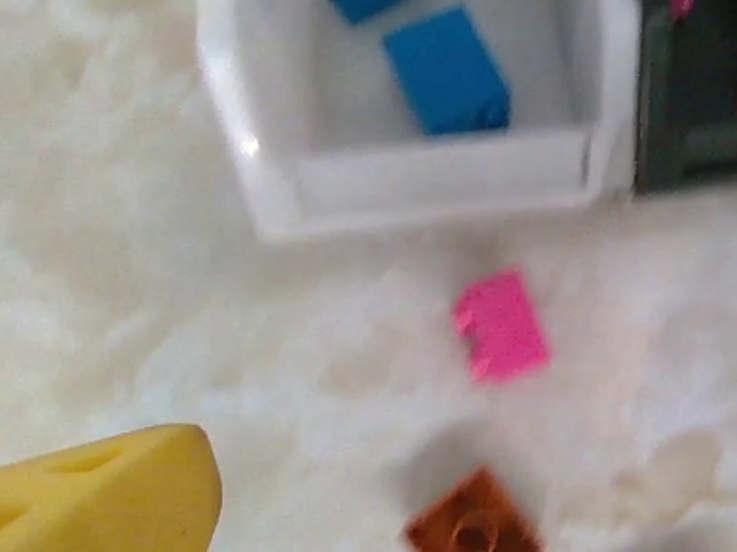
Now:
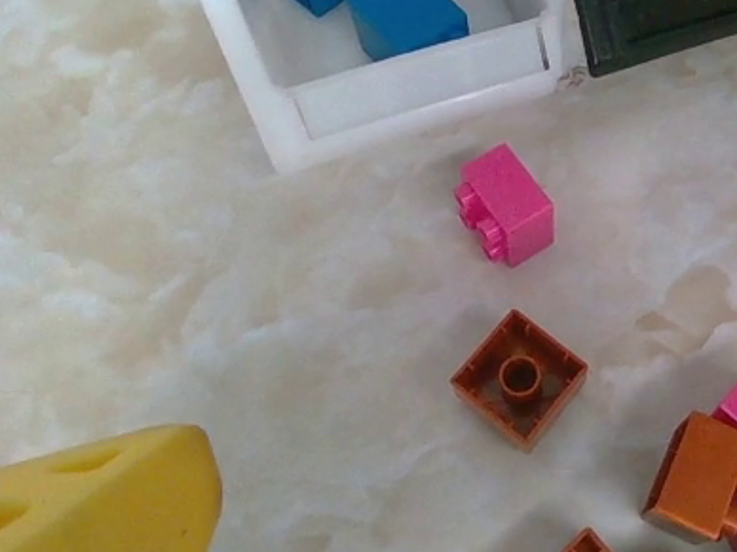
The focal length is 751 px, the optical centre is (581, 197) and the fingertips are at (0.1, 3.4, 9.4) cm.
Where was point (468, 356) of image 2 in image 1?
[424, 508]
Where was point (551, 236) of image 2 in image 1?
[547, 361]
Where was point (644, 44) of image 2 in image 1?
[702, 177]
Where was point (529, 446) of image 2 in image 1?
out of view
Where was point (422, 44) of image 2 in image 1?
[452, 123]
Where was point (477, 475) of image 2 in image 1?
out of view
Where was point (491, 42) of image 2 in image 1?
[528, 145]
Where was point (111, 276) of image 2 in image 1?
[72, 293]
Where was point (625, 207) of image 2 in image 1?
[635, 342]
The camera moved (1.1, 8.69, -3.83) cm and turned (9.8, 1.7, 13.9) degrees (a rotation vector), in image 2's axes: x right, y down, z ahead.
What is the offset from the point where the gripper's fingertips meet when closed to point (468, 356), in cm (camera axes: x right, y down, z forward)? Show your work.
In image 1: (424, 508)
Lens distortion: small
Without the rotation = (424, 508) rotated by (-9.8, -1.7, -13.9) degrees = (489, 709)
Disparity in y = 709 − 356 = 353 px
Pixels from centre = 709 − 197 = 512 px
Depth = (focal length × move down − pixels from centre × move ahead) ÷ disparity = (751 × 8.69 − 512 × (-3.83)) ÷ 353 = (6526.19 − (-1960.96)) ÷ 353 = 8487.15 ÷ 353 = 24.0 cm
Right of the camera = (x − centre x) × depth ÷ focal length = (468 − 581) × 24.0 ÷ 751 = -3.6 cm
Down from the camera = (y − centre y) × depth ÷ focal length = (356 − 197) × 24.0 ÷ 751 = 5.1 cm
From the fingertips = (right, down, depth) − fingertips = (-3.6, 5.1, 24.0) − (0.1, 3.4, 9.4) = (-3.7, 1.7, 14.6) cm
Between the fingers? no
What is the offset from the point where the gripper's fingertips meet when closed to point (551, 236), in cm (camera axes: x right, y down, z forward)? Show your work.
In image 1: (547, 361)
Lens distortion: small
Without the rotation = (547, 361) rotated by (-9.8, -1.7, -13.9) degrees = (581, 508)
Disparity in y = 508 − 236 = 272 px
Pixels from centre = 508 − 197 = 311 px
Depth = (focal length × move down − pixels from centre × move ahead) ÷ disparity = (751 × 8.69 − 311 × (-3.83)) ÷ 272 = (6526.19 − (-1191.13)) ÷ 272 = 7717.32 ÷ 272 = 28.4 cm
Right of the camera = (x − centre x) × depth ÷ focal length = (551 − 581) × 28.4 ÷ 751 = -1.1 cm
Down from the camera = (y − centre y) × depth ÷ focal length = (236 − 197) × 28.4 ÷ 751 = 1.5 cm
From the fingertips = (right, down, depth) − fingertips = (-1.1, 1.5, 28.4) − (0.1, 3.4, 9.4) = (-1.2, -1.9, 19.0) cm
Between the fingers? no
